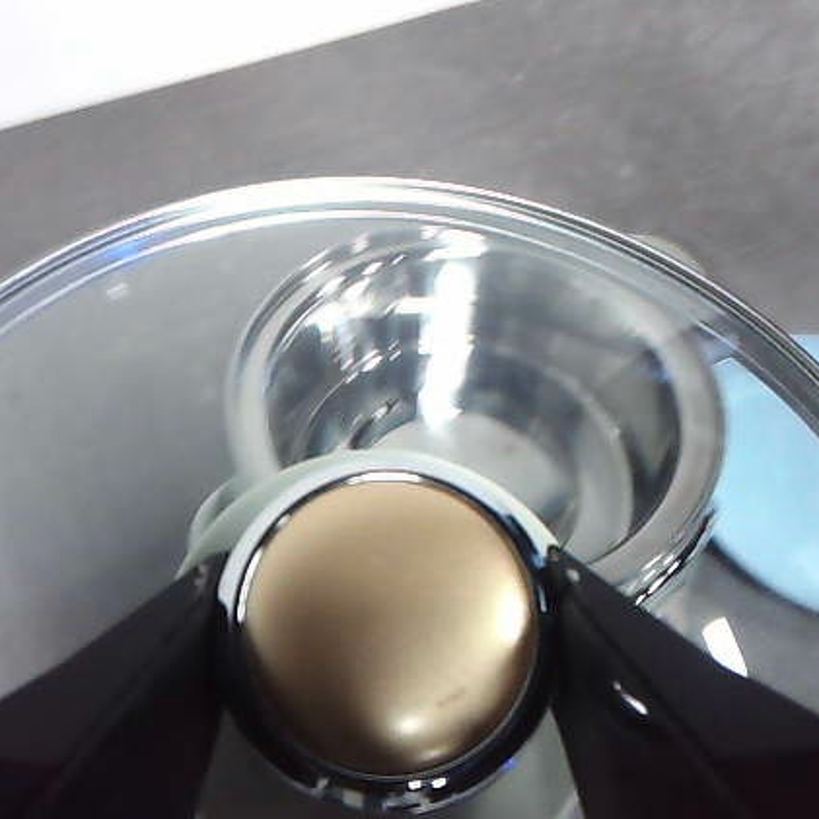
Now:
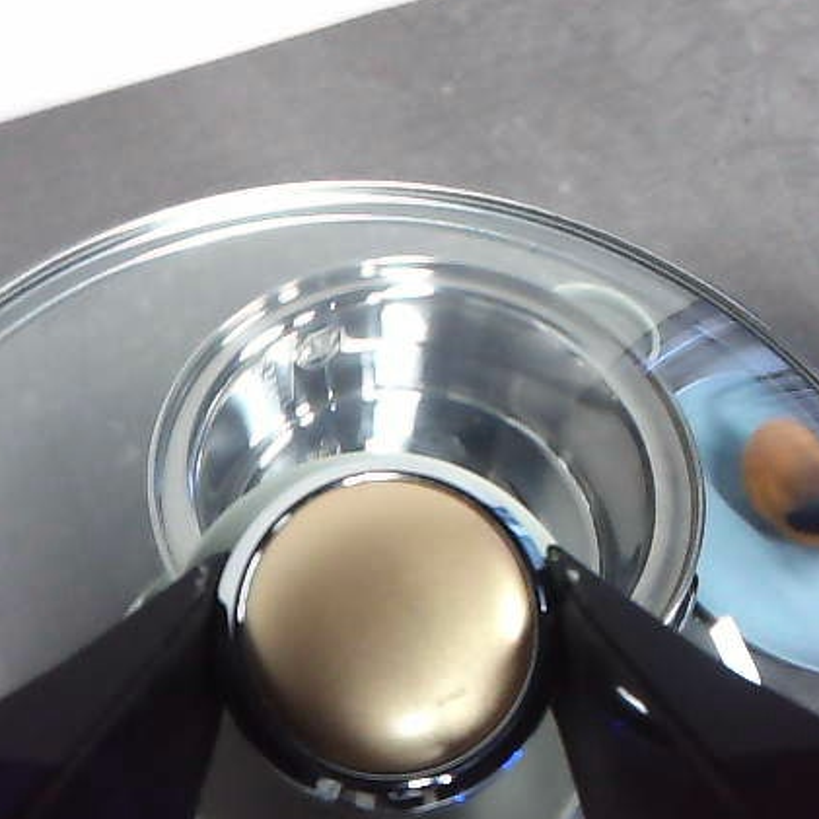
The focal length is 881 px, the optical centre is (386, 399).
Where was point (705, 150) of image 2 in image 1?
[766, 140]
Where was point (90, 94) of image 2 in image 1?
[188, 77]
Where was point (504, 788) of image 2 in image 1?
moved
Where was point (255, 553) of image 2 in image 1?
moved
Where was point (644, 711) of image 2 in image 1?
on the gripper
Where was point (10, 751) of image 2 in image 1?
on the gripper
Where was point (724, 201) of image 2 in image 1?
[782, 187]
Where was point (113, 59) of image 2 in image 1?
[210, 45]
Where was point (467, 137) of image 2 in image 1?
[535, 122]
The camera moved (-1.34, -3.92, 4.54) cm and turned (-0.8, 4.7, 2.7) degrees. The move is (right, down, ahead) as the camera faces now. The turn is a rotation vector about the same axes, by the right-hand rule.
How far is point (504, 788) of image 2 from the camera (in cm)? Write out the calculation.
Same point in image 1: it moved, so can't triangulate
Depth ≈ 12.4 cm
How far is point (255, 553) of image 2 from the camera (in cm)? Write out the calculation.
Same point in image 1: it moved, so can't triangulate
Depth ≈ 11.0 cm
